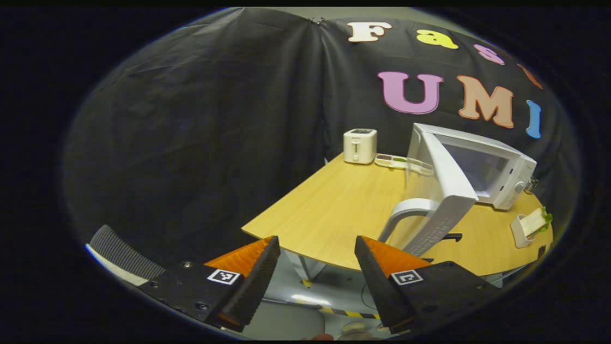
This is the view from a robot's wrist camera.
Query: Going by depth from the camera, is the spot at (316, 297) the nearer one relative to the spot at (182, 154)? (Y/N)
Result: N
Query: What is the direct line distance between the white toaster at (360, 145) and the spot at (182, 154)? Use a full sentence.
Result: The 3D distance between the white toaster at (360, 145) and the spot at (182, 154) comes to 66.2 cm.
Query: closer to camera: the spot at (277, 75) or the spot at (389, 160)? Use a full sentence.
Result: Checking the spot at (277, 75) against the spot at (389, 160), the one with less depth is the spot at (277, 75).
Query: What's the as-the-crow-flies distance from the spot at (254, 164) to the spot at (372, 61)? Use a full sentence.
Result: The spot at (254, 164) and the spot at (372, 61) are 81.7 cm apart.
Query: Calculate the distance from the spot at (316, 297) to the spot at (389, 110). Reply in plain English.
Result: Straight-line distance, the spot at (316, 297) to the spot at (389, 110): 108.0 cm.
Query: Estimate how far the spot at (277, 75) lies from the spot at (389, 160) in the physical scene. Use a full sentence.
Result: The segment joining the spot at (389, 160) and the spot at (277, 75) has a length of 66.6 cm.
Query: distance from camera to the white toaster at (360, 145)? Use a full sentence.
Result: From the lens, the white toaster at (360, 145) is about 68.5 cm away.
